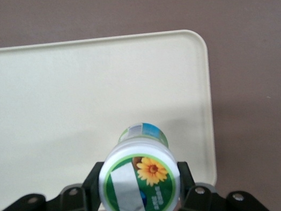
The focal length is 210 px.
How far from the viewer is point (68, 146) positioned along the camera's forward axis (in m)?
0.340

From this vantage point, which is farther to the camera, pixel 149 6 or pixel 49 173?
pixel 49 173

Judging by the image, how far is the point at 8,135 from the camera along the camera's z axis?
339mm

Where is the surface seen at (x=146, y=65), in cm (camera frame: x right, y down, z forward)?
(0.9, -6.3, 32.0)

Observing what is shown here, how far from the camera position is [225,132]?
33.7 centimetres

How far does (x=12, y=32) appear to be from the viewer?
0.317m

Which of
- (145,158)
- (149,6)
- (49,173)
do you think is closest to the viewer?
(145,158)

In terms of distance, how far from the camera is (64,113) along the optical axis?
0.333 metres

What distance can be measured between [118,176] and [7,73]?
0.930 ft

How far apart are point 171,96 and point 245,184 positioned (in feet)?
0.667

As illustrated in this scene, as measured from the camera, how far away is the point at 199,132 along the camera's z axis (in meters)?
0.335

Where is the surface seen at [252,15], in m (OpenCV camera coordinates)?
(0.177, -0.143, 0.308)

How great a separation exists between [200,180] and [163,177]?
0.793ft

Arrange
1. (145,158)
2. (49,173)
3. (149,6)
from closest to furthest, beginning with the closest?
(145,158), (149,6), (49,173)

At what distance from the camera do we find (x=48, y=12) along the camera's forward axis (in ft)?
1.026

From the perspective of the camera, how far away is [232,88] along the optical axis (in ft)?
1.069

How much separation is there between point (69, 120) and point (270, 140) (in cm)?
33.5

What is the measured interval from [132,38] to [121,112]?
0.378ft

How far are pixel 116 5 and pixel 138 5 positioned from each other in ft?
0.112

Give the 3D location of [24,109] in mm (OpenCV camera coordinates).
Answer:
(-179, 6, 333)

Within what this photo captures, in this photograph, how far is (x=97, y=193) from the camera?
129mm

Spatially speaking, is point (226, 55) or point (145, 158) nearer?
point (145, 158)

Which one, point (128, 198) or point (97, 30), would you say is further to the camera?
point (97, 30)
